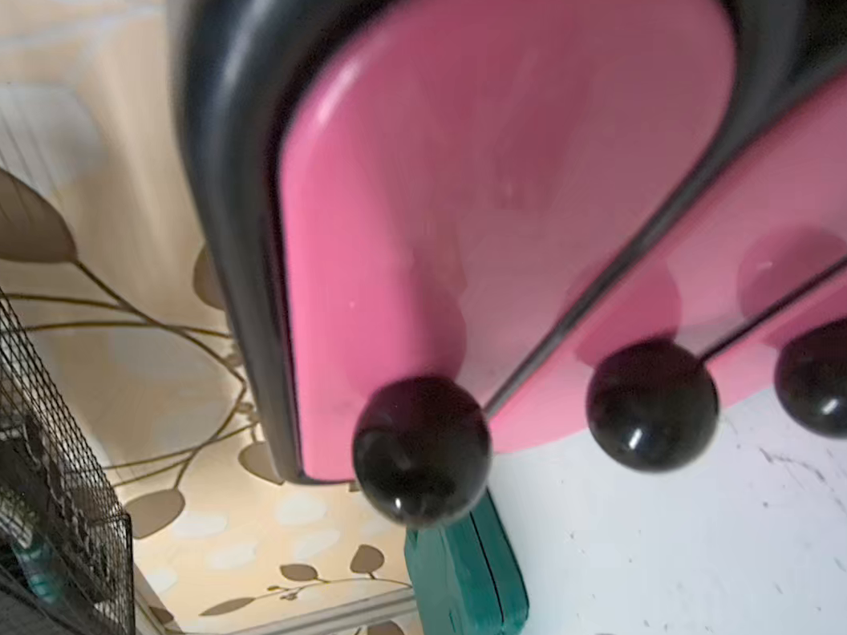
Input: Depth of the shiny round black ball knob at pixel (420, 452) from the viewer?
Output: 10.2 cm
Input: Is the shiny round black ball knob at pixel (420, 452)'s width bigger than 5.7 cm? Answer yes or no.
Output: no
